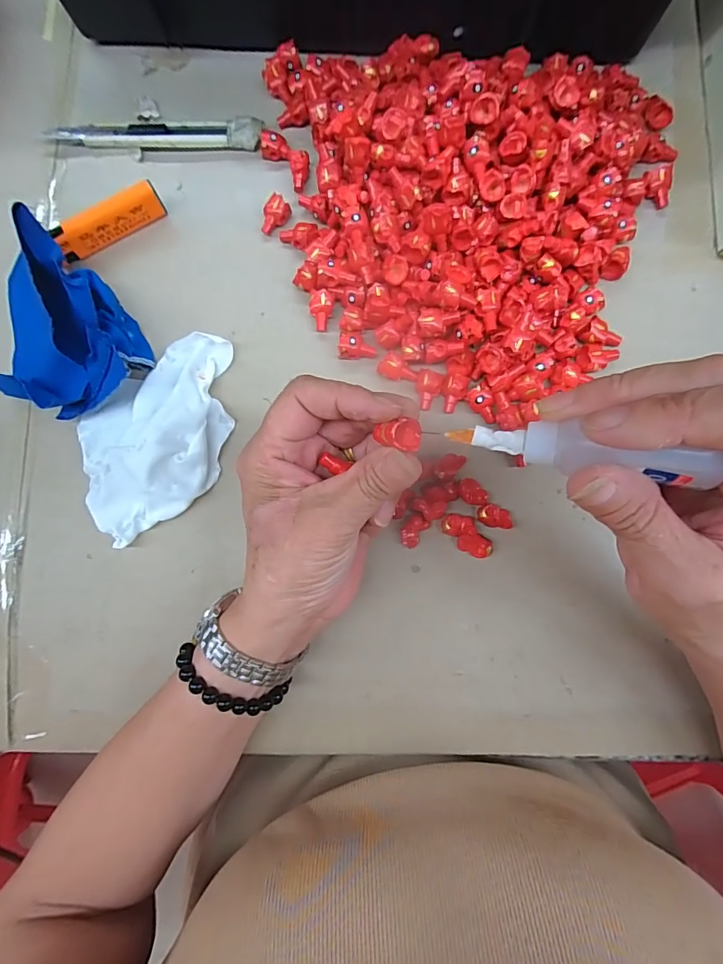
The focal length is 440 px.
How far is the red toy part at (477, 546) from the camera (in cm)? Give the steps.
Edges: (458, 537), (491, 553)
Actual size parallel to the image plane: about 2.3 cm
Size in the image = sqrt((491 - 458)^2 + (553 - 537)^2) = 37 px
Distance = focal length * actual size / size in the image = 440 * 2.3 / 37 = 27.4 cm
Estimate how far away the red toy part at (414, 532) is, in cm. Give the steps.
Edges: (422, 516), (402, 545)
Actual size parallel to the image plane: about 2.2 cm
Size in the image = sqrt((422 - 402)^2 + (545 - 516)^2) = 35 px
Distance = focal length * actual size / size in the image = 440 * 2.2 / 35 = 27.7 cm
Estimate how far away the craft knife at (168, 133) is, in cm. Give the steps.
Edges: (46, 135), (261, 135)
Actual size parallel to the image plane: about 15.5 cm
Size in the image = 261 - 46 = 215 px
Distance = focal length * actual size / size in the image = 440 * 15.5 / 215 = 31.7 cm
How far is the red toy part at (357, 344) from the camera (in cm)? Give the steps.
Edges: (337, 350), (376, 351)
Actual size parallel to the image plane: about 2.5 cm
Size in the image = sqrt((376 - 337)^2 + (351 - 350)^2) = 39 px
Distance = focal length * actual size / size in the image = 440 * 2.5 / 39 = 28.2 cm
